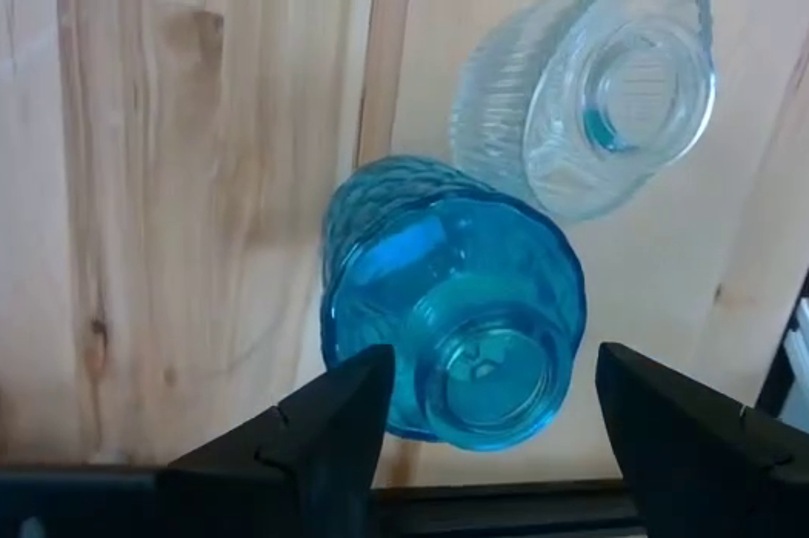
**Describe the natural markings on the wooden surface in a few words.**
streaky grain with dark knots

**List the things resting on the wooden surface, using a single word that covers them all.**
glassware

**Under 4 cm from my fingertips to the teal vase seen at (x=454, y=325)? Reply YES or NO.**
YES

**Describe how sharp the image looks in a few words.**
soft and slightly blurry

